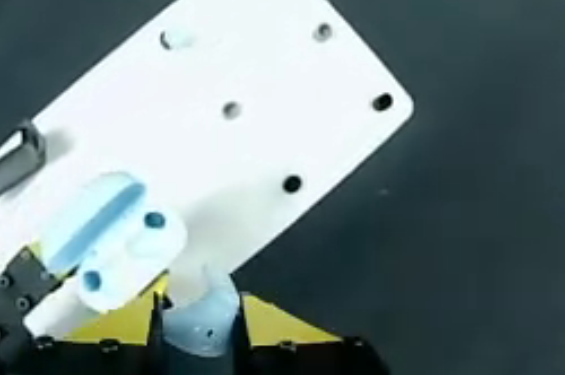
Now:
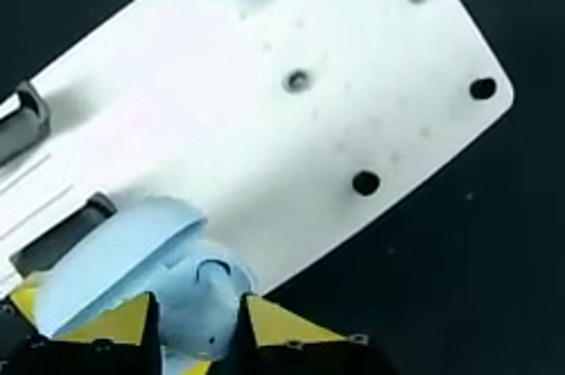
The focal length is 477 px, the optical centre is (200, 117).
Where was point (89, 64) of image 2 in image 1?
[73, 107]
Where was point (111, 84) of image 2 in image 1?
[91, 122]
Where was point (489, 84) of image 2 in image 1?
[387, 99]
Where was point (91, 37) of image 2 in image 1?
[73, 87]
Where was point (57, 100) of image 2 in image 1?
[52, 135]
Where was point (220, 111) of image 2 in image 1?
[174, 137]
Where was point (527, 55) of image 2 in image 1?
[425, 73]
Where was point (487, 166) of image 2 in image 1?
[397, 165]
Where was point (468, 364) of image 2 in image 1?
[410, 337]
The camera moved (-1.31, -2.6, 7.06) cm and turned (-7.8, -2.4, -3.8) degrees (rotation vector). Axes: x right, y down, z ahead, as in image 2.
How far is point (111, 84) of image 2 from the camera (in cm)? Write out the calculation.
Same point in image 1: (91, 122)
Lens distortion: small
With the camera's turn undone = (91, 122) rotated by (7.8, 2.4, 3.8) degrees = (113, 50)
Shift in y = 50 − 84 = -34 px
Pixels from centre = 50 − 117 = -67 px
Depth = (focal length × move down − pixels from centre × move ahead) ÷ shift = (477 × (-2.6) − (-67) × 7.06) ÷ (-34) = (-1240.2 − (-473.02)) ÷ (-34) = -767.18 ÷ (-34) = 22.6 cm
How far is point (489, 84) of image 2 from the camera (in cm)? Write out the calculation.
Same point in image 1: (387, 99)
Lens distortion: too large to triangulate
Estimated depth ≈ 21.3 cm
